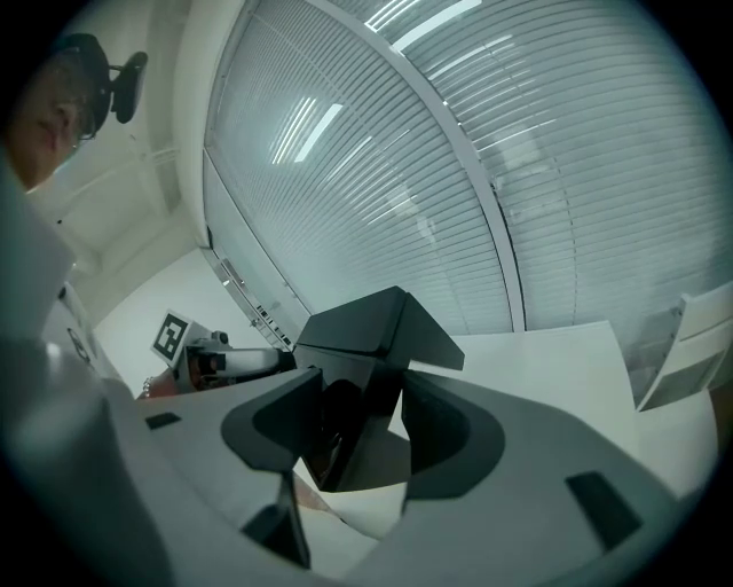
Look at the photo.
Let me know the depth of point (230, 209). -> 946 millimeters.
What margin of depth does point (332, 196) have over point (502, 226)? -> 233 millimeters.
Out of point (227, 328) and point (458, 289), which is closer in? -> Point (458, 289).
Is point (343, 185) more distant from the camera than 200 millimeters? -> Yes.
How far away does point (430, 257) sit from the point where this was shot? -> 481 millimeters.
